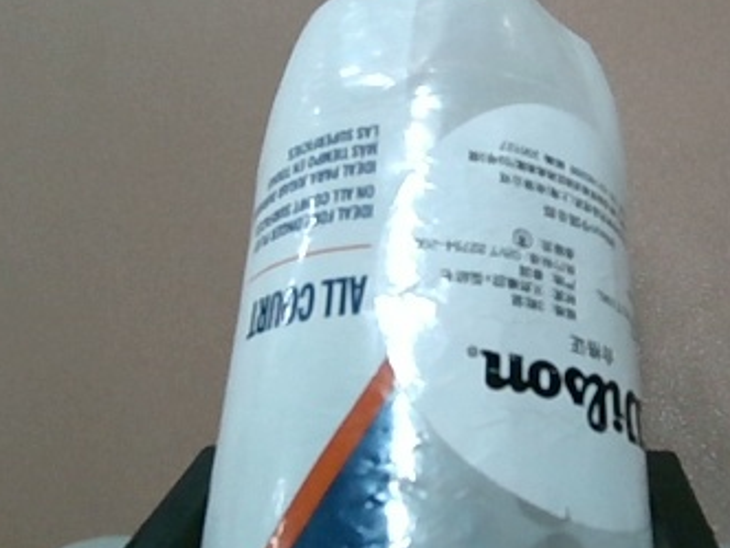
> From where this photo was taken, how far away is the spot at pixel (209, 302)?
216 mm
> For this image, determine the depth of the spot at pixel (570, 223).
126 mm
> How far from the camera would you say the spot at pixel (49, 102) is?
263 mm
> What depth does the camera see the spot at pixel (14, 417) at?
218 mm
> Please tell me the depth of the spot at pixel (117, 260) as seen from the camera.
230 mm
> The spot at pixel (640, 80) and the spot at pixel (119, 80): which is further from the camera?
the spot at pixel (119, 80)
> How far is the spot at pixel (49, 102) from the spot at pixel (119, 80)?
22 mm
